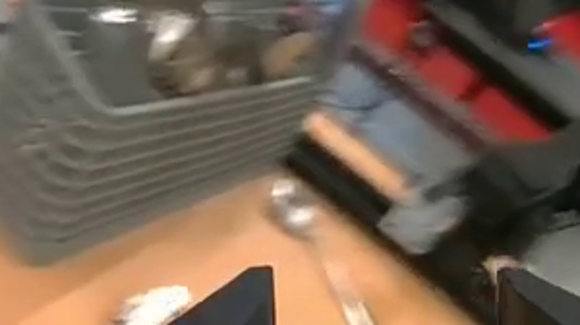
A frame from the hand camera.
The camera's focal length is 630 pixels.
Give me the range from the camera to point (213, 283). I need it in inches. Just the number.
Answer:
18.9
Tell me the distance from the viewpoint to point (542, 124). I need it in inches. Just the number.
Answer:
43.7
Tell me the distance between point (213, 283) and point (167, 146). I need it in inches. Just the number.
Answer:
4.8
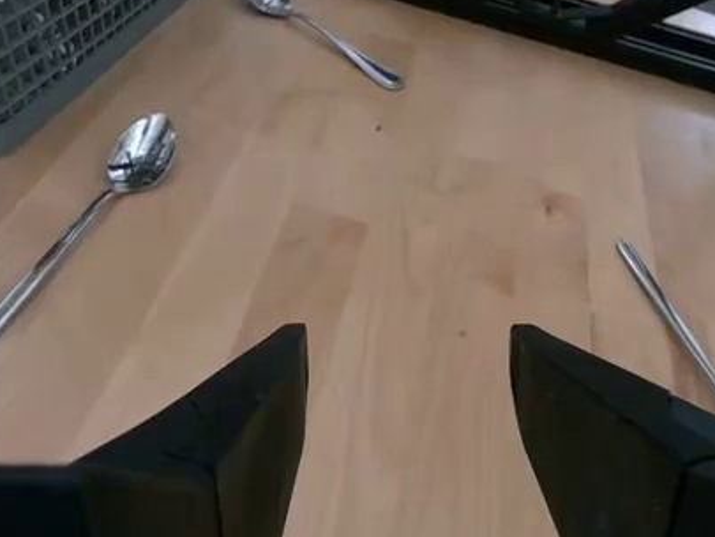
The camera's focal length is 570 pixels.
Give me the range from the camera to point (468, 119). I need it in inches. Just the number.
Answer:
17.3
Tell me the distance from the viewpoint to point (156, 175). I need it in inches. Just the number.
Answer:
13.4
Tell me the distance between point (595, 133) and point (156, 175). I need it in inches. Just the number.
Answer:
13.4
